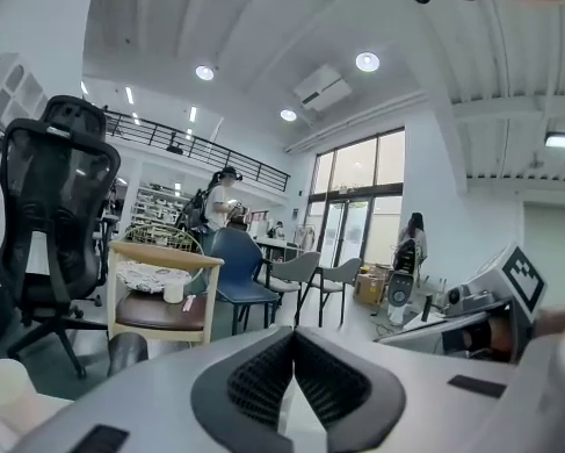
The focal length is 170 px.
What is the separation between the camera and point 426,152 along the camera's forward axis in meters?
3.016

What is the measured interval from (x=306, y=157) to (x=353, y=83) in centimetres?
308.1

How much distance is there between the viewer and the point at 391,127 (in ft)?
13.168

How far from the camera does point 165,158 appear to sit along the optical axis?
460.4 cm

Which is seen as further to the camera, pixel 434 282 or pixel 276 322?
pixel 434 282

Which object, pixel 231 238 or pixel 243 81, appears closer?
pixel 231 238

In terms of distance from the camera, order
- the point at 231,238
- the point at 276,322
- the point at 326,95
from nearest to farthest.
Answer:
1. the point at 231,238
2. the point at 276,322
3. the point at 326,95

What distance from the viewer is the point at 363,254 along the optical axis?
13.621ft

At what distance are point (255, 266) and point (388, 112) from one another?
5.136 m

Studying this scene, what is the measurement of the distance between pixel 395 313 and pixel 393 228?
2.221 m

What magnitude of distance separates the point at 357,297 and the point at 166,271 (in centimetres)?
315.5

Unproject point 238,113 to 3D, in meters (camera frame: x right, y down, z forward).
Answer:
(-1.527, -3.904, 5.464)

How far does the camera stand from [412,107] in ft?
11.101

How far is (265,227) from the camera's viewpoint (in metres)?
6.166

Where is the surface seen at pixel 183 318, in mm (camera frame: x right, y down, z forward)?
(-384, 349, 576)

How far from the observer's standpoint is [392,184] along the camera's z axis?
3.878 m

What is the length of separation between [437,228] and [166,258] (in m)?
3.895

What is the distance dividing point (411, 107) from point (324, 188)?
137.81 inches

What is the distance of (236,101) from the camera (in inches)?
206.62

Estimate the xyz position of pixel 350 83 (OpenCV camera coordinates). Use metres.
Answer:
(1.806, -3.953, 3.900)

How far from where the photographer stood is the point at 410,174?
10.720ft

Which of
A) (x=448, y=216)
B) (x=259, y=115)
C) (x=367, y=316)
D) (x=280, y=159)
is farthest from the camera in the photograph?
(x=280, y=159)

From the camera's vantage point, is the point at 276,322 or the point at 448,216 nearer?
the point at 276,322
